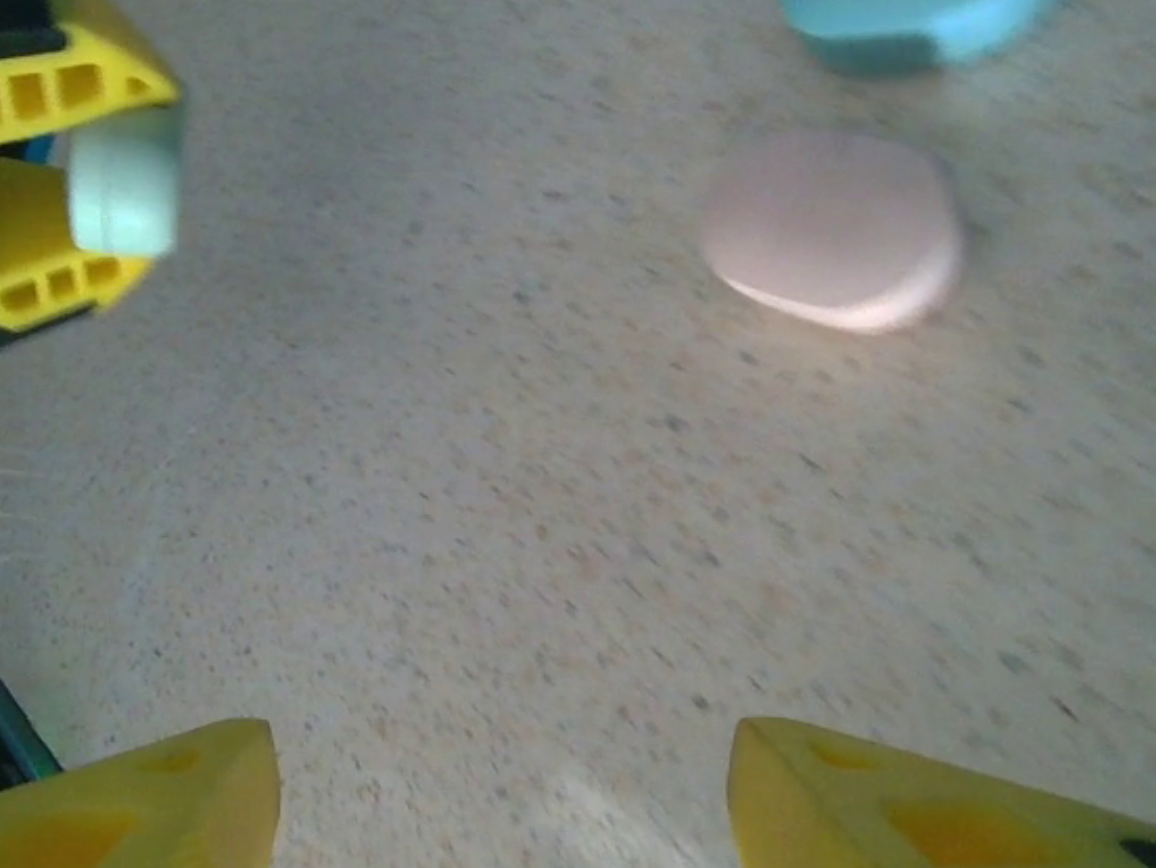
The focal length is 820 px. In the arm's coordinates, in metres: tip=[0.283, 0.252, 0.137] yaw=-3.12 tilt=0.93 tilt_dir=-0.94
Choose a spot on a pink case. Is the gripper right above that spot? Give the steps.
Pink case: at (833, 226)
Spot straight below the gripper: (835, 712)
Gap right in the image ≈ 0.020 m
Gap up in the image ≈ 0.105 m
Image right, in the arm's axes = (cos(yaw), sin(yaw)) = (cos(-3.12), sin(-3.12)) = (-1.000, -0.022)
Image up, in the arm's axes = (-sin(yaw), cos(yaw)) = (0.022, -1.000)
Move = gap right * image right + gap up * image up = 0.020 * (-1.000, -0.022) + 0.105 * (0.022, -1.000) = (-0.018, -0.105) m
New position = tip + move = (0.283, 0.252) + (-0.018, -0.105) = (0.265, 0.147) m
Distance to move = sqrt((-0.018)^2 + (-0.105)^2) = 0.107 m
Lined up (within 0.02 m)? 0.107 >= 0.02, so no
